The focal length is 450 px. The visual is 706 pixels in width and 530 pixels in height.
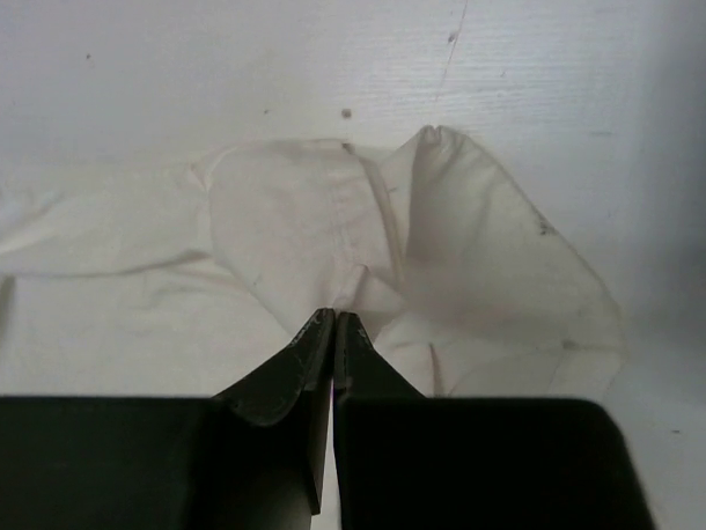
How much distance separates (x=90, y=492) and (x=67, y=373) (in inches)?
17.80

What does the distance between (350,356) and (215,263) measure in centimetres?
24.7

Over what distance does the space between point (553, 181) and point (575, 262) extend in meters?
0.05

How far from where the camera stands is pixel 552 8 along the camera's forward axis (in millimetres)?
237

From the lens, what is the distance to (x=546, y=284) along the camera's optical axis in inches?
10.07

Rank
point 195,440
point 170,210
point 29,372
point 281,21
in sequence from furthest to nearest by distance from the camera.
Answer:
point 29,372 → point 170,210 → point 281,21 → point 195,440

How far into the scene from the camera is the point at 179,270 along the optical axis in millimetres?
339

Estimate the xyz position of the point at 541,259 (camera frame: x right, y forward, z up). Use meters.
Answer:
(0.107, 0.257, 0.003)

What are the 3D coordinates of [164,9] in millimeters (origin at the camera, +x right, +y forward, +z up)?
(-128, 309, 174)

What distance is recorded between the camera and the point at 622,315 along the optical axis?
0.823ft

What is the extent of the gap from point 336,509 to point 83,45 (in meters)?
0.39

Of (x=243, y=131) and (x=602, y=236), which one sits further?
(x=243, y=131)

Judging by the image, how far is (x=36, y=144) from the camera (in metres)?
0.37

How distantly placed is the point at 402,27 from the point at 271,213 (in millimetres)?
133

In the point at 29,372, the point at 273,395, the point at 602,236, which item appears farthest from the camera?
the point at 29,372

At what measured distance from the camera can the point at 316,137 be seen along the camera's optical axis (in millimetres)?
291

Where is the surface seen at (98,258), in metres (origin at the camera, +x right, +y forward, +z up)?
(-0.206, 0.366, 0.005)

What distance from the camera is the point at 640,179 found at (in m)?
0.24

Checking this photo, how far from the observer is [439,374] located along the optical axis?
28.7cm

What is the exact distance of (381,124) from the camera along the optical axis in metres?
0.28

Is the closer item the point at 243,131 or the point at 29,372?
the point at 243,131

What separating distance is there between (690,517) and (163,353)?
0.37 metres

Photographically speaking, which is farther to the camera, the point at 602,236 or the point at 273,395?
the point at 602,236
